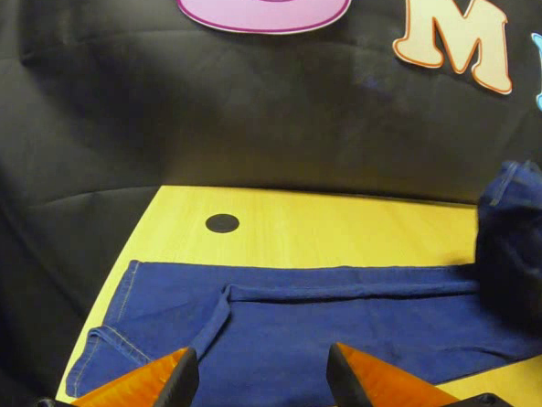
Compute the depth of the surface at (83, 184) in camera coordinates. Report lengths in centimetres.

approximately 51.2 cm

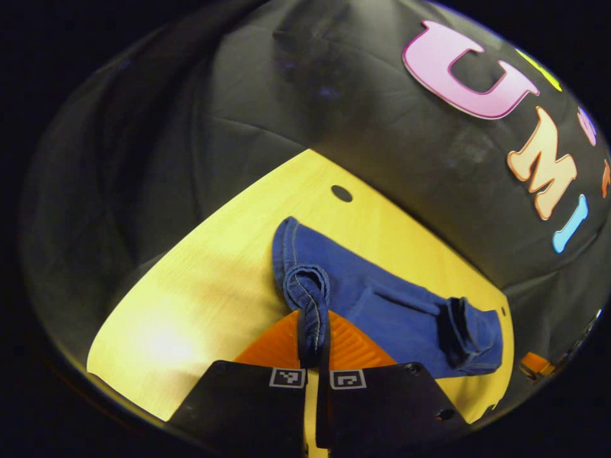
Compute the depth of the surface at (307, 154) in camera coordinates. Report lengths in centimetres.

approximately 50.0 cm

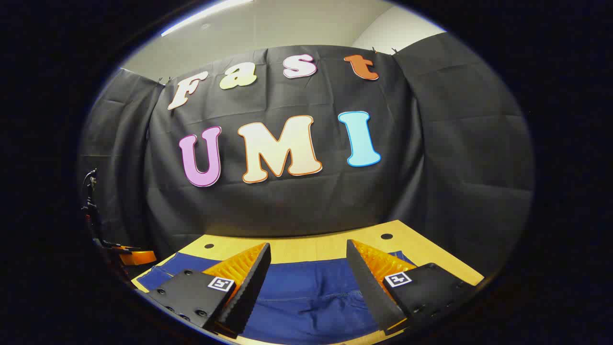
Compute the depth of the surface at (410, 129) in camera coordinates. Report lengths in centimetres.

approximately 58.9 cm

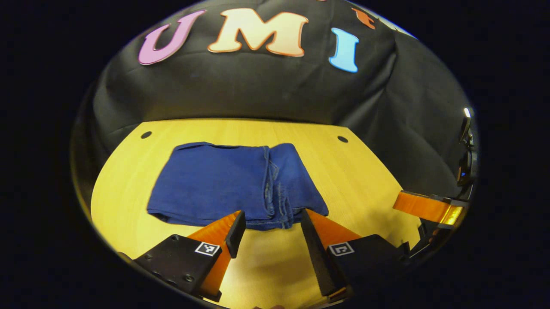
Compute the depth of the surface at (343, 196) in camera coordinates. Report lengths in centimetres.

approximately 29.3 cm

